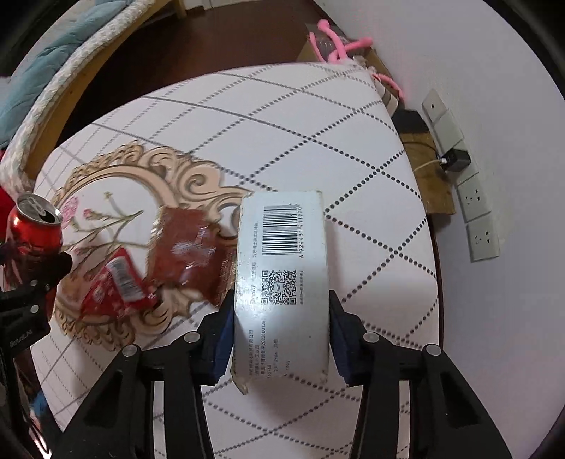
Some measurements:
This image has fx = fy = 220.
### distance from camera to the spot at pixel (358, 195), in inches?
6.2

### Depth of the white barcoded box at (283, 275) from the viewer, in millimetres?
98

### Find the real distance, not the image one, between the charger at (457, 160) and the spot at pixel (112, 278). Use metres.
0.559

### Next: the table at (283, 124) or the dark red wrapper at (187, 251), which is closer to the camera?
dark red wrapper

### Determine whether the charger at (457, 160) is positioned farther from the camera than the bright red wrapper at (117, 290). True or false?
true

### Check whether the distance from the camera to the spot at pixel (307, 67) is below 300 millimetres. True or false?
true

